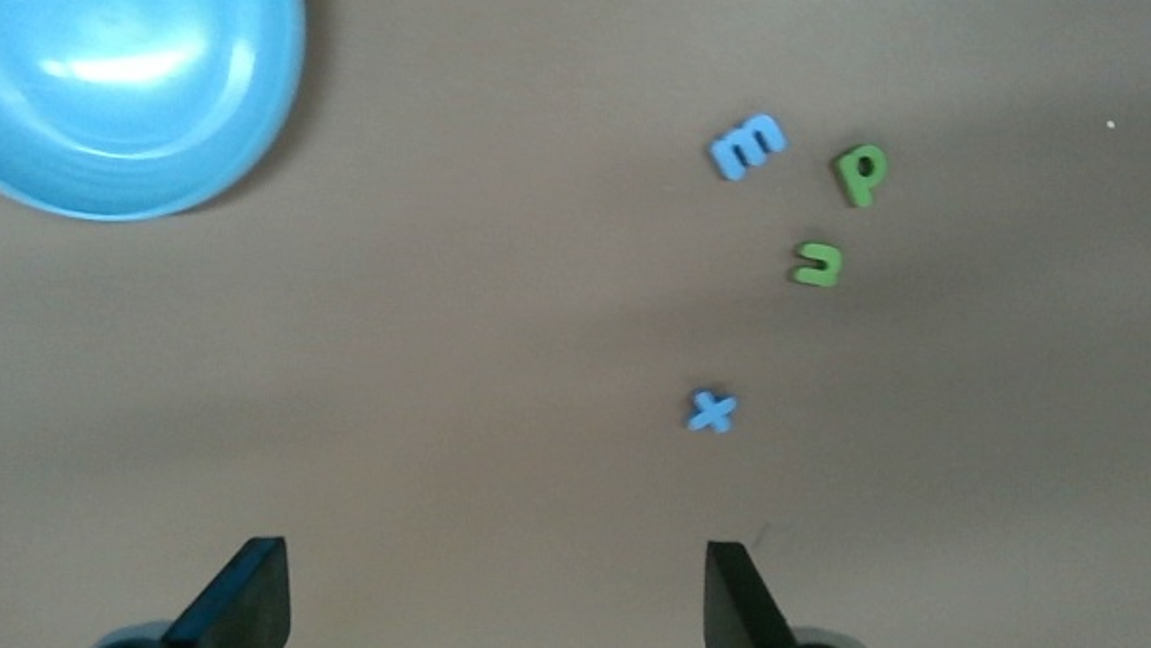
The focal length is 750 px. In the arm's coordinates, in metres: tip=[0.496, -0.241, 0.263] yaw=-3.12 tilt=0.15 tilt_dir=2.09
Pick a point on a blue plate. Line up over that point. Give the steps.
Blue plate: pixel (116, 16)
Going straight down, the gripper lands at: (490, 313)
Error right in the picture ≈ -0.181 m
Error up in the picture ≈ 0.162 m
Picture right, in the arm's axes = (cos(yaw), sin(yaw)) = (cos(-3.12), sin(-3.12)) = (-1.000, -0.022)
Picture up, in the arm's axes = (-sin(yaw), cos(yaw)) = (0.022, -1.000)
Move = error right × picture right + error up × picture up = -0.181 × (-1.000, -0.022) + 0.162 × (0.022, -1.000) = (0.185, -0.158) m
Goal = tip + move = (0.496, -0.241) + (0.185, -0.158) = (0.681, -0.399) m
Distance to move = √(0.185² + (-0.158)²) = 0.243 m
Lined up before the move (within 0.02 m)? 0.243 ≥ 0.02, so no
